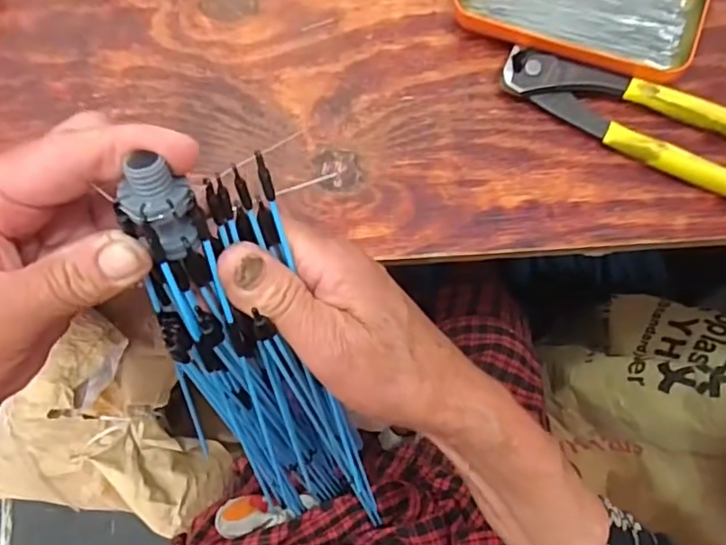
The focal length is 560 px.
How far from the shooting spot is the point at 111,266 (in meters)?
0.212

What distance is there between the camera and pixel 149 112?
37.2 cm

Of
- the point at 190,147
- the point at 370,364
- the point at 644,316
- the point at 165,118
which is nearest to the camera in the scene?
the point at 190,147

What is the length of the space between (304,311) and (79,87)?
254 mm

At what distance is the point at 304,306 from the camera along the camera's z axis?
0.763 feet

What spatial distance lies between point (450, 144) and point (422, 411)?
0.184 meters

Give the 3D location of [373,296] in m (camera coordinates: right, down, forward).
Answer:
(0.005, 0.011, 0.234)

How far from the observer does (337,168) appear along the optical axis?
352 mm

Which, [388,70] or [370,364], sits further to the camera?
[388,70]

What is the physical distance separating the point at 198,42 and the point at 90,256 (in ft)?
0.732

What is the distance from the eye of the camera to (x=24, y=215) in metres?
0.212

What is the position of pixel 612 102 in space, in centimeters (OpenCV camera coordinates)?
(15.3, -10.2, 35.4)

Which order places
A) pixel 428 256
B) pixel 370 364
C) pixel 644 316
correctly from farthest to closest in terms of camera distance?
pixel 644 316 > pixel 428 256 > pixel 370 364

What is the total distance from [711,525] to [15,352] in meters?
0.756

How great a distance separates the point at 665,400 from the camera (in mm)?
609

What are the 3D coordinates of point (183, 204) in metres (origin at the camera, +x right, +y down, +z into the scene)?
(-0.062, -0.023, 0.203)

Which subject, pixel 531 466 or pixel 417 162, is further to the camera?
pixel 417 162

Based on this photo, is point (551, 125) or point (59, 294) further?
point (551, 125)

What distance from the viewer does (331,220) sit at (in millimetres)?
342

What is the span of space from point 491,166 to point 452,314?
249mm

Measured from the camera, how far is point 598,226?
33.1 cm

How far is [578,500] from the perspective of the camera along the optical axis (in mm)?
244

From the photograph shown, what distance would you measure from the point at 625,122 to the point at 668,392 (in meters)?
0.381
